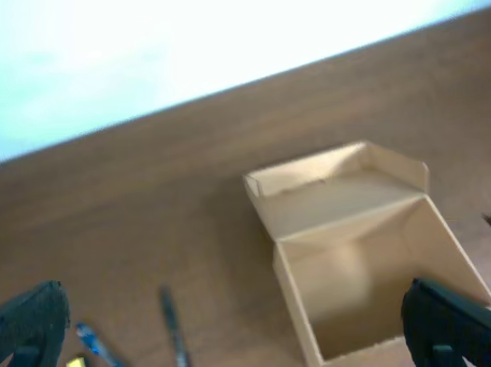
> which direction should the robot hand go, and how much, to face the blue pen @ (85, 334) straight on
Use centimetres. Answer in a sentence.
That's 20.3 centimetres to the left and 31.4 centimetres down.
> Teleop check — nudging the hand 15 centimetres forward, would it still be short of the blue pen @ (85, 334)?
Yes
